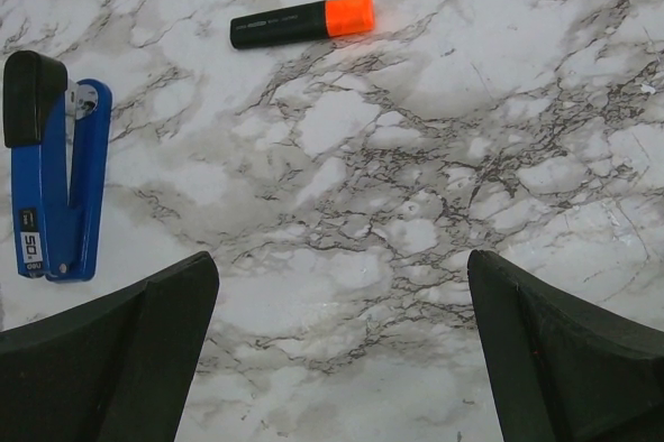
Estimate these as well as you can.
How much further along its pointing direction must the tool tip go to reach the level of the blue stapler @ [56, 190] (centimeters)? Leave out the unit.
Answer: 11.0
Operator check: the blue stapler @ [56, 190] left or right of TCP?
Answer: left
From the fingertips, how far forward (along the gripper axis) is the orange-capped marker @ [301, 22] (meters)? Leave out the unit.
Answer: 0.216
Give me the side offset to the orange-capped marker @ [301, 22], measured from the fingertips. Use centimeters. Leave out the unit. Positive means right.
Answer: -3.4
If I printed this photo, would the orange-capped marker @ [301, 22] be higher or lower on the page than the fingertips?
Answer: higher
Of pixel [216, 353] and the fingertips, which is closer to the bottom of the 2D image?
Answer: pixel [216, 353]
